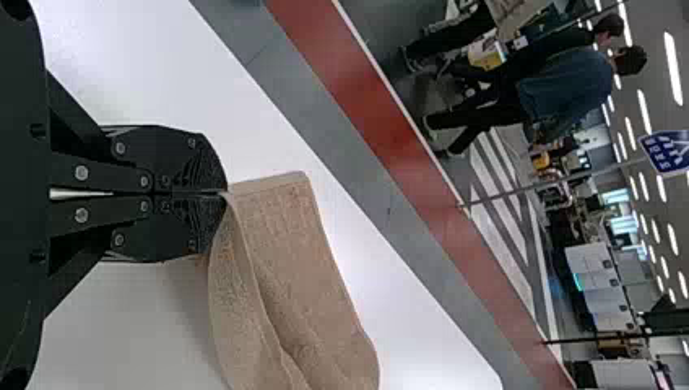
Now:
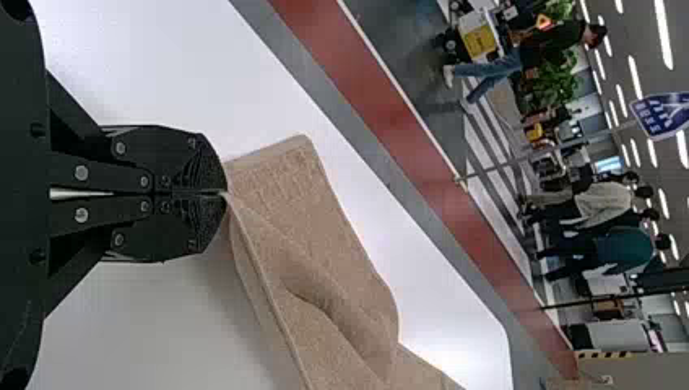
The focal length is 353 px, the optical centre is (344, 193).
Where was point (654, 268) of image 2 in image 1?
[662, 308]
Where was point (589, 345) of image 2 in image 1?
[593, 384]
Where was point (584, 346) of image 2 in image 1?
[587, 385]
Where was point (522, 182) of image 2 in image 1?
[527, 211]
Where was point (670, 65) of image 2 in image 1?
[680, 101]
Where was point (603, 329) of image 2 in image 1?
[609, 367]
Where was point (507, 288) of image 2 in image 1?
[507, 319]
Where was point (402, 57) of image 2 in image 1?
[411, 84]
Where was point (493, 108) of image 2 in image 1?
[499, 134]
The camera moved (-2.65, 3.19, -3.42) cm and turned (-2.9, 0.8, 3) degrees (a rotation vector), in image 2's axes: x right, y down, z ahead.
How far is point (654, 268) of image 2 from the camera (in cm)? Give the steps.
Match in image 1: (662, 308)
Lens distortion: small
Corrected for the turn = (662, 308) rotated by (2.9, -0.8, -3) degrees = (654, 271)
Disparity in y = 271 - 268 = 3 px, too small to triangulate
Depth ≈ 431.9 cm
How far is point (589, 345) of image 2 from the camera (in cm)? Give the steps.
Match in image 1: (593, 384)
Lens distortion: small
Corrected for the turn = (593, 384) rotated by (2.9, -0.8, -3) degrees = (589, 347)
Disparity in y = 347 - 345 = 2 px, too small to triangulate
Depth ≈ 576.4 cm
